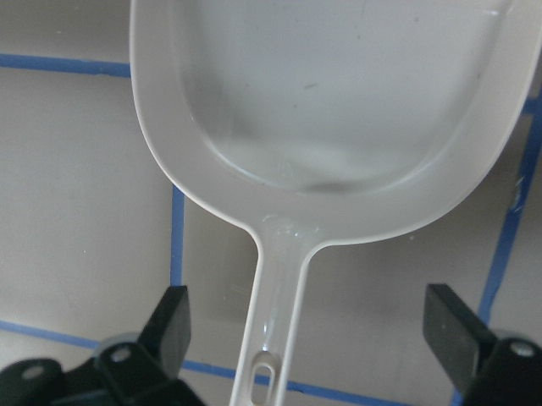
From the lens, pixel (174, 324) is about 5 inches away.
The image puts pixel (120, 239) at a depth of 14 inches.
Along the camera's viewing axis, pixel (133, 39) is 10 inches out.
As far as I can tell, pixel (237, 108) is 11 inches from the camera.
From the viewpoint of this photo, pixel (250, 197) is 11 inches away.
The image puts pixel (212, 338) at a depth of 15 inches.
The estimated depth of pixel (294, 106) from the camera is 11 inches.
